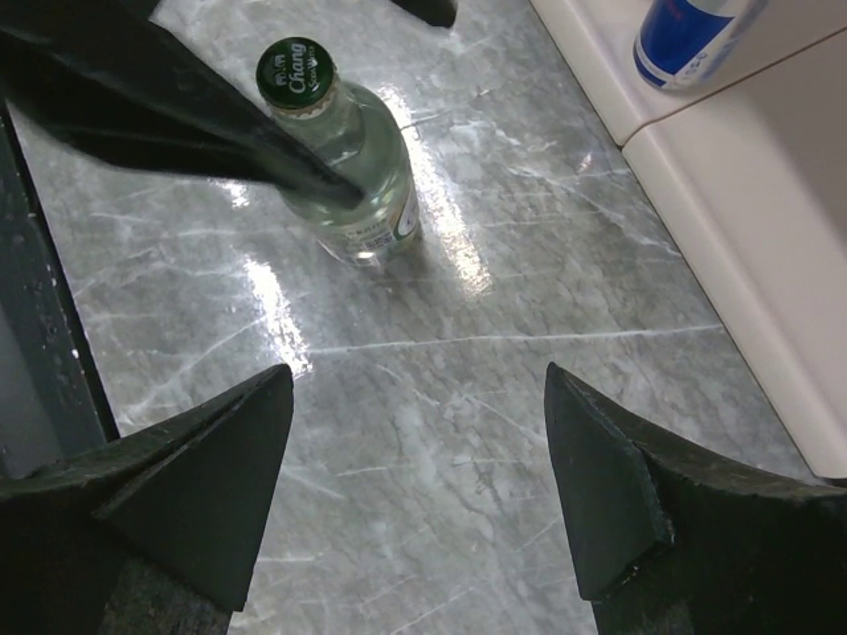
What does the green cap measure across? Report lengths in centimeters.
2.6 cm
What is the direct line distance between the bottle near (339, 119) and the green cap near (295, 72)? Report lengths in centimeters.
2.3 cm
